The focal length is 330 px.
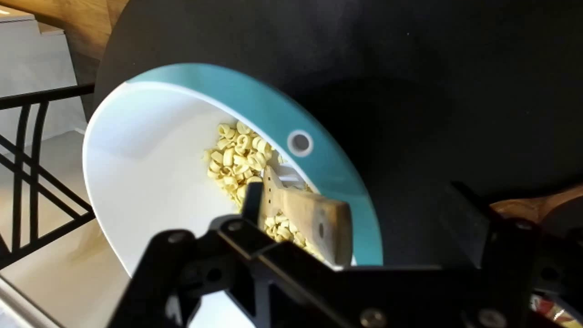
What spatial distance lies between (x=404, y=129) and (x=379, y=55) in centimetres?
7.1

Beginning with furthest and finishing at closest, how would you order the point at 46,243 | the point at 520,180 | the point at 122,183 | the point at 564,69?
the point at 46,243 → the point at 122,183 → the point at 520,180 → the point at 564,69

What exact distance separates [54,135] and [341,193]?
224.8 cm

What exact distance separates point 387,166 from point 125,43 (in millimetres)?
376

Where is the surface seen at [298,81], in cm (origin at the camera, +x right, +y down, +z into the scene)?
(0.5, -8.6, 34.5)

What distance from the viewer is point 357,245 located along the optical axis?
191 millimetres

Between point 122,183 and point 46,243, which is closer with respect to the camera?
point 122,183

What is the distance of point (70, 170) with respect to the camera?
1.69 meters

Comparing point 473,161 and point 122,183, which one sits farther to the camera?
point 122,183

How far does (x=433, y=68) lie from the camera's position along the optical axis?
277mm

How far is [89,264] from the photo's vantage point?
3.944 feet

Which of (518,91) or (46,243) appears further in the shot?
(46,243)

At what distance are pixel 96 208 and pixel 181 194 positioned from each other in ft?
0.29

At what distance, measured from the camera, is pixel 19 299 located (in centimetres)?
106.2

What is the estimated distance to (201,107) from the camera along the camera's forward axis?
1.063 feet

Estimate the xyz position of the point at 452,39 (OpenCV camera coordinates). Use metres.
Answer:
(0.125, -0.098, 0.262)

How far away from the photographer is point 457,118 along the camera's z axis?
0.933ft

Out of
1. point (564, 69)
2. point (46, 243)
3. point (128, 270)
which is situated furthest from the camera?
point (46, 243)

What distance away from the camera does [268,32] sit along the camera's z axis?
339 mm

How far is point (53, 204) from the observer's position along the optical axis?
1.08 m

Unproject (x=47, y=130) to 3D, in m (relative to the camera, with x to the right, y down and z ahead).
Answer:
(-1.389, -0.194, 1.888)

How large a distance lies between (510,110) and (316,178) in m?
0.18

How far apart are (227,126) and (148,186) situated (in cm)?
10.9
